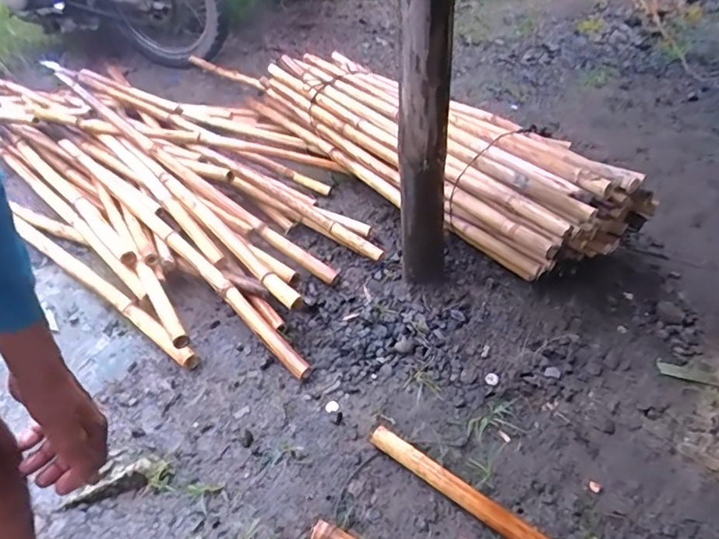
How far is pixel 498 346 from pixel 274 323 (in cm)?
45.7

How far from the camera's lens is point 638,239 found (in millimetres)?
1262

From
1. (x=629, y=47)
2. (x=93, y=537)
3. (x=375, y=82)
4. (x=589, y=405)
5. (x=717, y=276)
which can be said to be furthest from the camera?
(x=629, y=47)

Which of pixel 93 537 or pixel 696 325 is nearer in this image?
pixel 93 537

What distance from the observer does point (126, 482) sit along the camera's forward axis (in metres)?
0.837

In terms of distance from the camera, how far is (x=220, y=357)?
1032 mm

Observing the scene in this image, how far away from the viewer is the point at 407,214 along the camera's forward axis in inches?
39.85

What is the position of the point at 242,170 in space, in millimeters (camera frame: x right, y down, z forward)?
(-316, -267, 1375)

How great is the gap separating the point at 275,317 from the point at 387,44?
1749 millimetres

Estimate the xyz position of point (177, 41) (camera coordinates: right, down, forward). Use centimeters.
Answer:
(-80.8, -101.0, 225.1)

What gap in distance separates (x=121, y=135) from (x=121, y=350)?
2.193 ft

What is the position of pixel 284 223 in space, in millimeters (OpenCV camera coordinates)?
(-199, -121, 1351)

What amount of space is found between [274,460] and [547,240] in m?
0.650

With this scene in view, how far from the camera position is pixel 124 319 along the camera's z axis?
113.1 cm

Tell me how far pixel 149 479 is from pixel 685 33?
2.524 meters

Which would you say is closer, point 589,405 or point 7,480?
point 7,480

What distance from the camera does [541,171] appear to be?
104.7 centimetres

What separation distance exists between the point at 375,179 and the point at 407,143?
0.424 meters

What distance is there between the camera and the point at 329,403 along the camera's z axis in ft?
3.069

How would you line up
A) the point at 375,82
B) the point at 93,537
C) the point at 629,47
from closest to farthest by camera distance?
the point at 93,537 < the point at 375,82 < the point at 629,47

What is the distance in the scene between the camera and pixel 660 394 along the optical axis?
91.5cm

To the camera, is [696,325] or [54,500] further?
[696,325]

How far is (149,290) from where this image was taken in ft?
3.516
